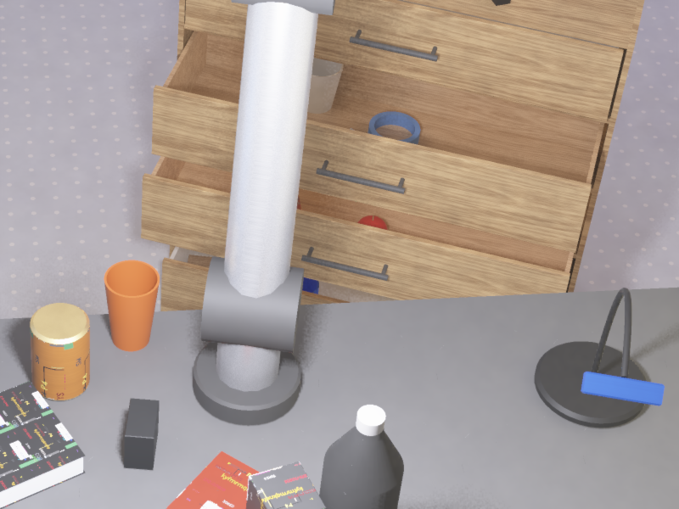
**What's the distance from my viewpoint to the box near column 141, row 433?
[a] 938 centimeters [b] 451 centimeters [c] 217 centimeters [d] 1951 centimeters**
[c]

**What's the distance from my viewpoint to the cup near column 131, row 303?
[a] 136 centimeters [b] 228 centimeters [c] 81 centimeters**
[b]

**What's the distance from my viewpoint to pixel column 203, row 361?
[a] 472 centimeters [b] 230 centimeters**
[b]

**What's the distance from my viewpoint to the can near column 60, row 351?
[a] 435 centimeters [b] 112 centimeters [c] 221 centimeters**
[c]

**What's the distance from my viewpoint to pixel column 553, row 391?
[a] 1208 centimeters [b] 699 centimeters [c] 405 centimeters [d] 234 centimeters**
[d]

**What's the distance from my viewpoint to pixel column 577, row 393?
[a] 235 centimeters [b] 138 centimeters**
[a]

